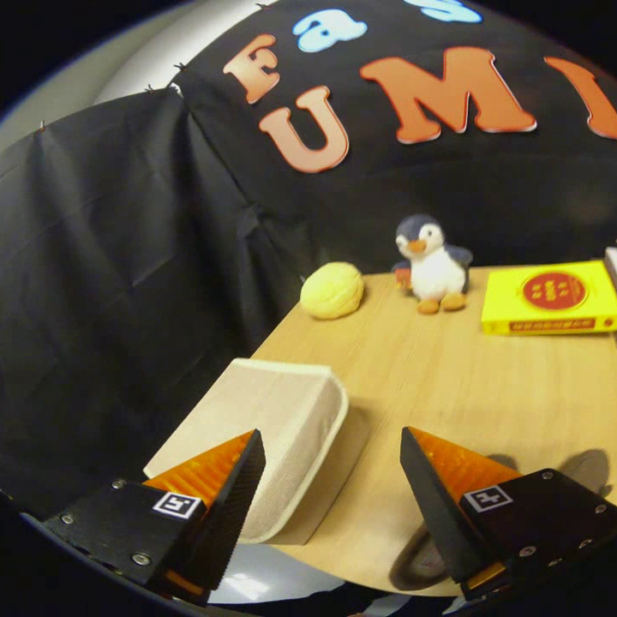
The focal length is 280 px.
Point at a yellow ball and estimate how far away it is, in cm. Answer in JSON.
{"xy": [332, 291], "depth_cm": 71.0}
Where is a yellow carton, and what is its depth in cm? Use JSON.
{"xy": [550, 298], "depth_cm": 38.9}
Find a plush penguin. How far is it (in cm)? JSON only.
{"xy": [430, 264], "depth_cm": 58.2}
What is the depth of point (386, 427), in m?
0.41
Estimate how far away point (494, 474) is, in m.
0.09
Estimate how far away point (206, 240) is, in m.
1.02
